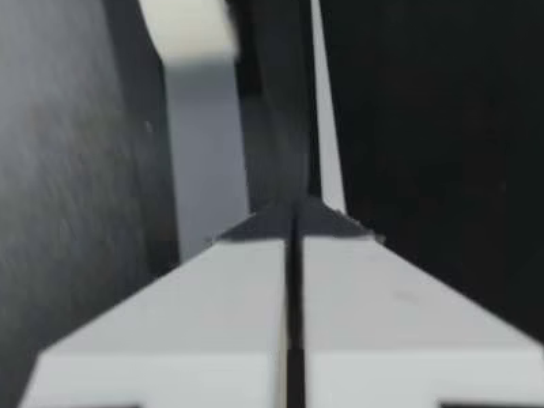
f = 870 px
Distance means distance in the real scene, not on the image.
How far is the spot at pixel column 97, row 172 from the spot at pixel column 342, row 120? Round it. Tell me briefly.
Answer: About 8 centimeters apart.
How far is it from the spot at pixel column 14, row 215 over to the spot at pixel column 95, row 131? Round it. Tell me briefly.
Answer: About 4 centimeters, straight-line.
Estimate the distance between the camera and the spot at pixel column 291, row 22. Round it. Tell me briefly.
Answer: Close to 23 centimeters.
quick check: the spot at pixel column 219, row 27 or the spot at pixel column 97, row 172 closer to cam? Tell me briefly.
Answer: The spot at pixel column 219, row 27, I think.
